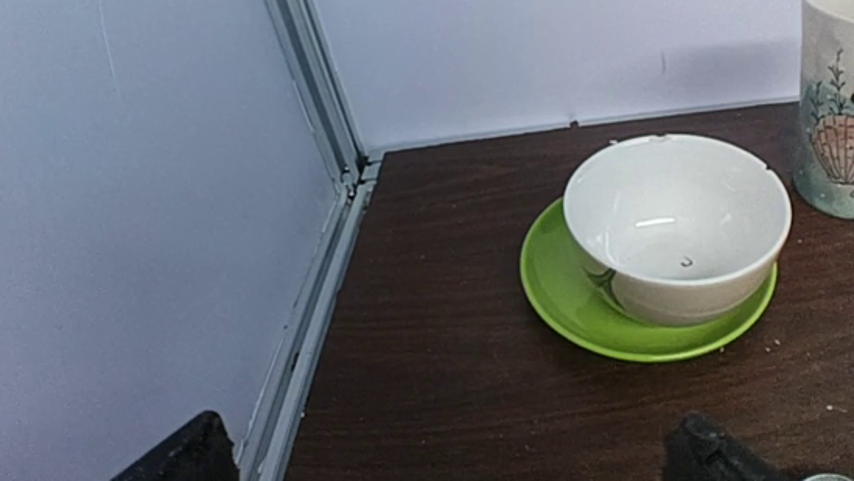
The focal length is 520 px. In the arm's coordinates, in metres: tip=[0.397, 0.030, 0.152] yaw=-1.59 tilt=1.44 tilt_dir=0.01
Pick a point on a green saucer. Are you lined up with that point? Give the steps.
Green saucer: at (563, 296)
Going straight down, the gripper lands: below the picture
Offset right in the picture ≈ 0.039 m
Offset up in the picture ≈ 0.156 m
Picture right, in the arm's axes = (cos(yaw), sin(yaw)) = (cos(-1.59), sin(-1.59)) = (-0.019, -1.000)
Picture up, in the arm's axes = (-sin(yaw), cos(yaw)) = (1.000, -0.019)
Move = offset right × picture right + offset up × picture up = 0.039 × (-0.019, -1.000) + 0.156 × (1.000, -0.019) = (0.155, -0.042) m
Goal = tip + move = (0.397, 0.030) + (0.155, -0.042) = (0.552, -0.012) m
Distance to move = √(0.155² + (-0.042)²) = 0.161 m
Lined up (within 0.02 m)? 0.161 ≥ 0.02, so no
